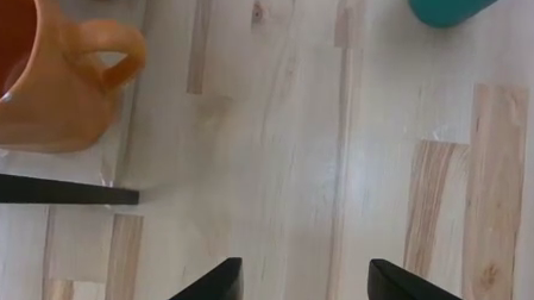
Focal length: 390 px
(1) quick check: the orange mug left or right of the tool tip
Solution: left
(2) The gripper tips — how far from the dark teal-green cup?
Solution: 250 mm
(3) Given the gripper's current pointing direction, how far ahead of the fingertips is the orange mug?
Solution: 151 mm
(4) How far ahead, along the approach direction, is the handle from the gripper fingers?
Solution: 83 mm
(5) In the image from the wrist camera, what shift lines the gripper up on the handle?
Solution: 83 mm left; 68 mm up
(6) How far should the fingers shift up or down, in the wrist frame, to be in line with the orange mug?
Solution: 70 mm up
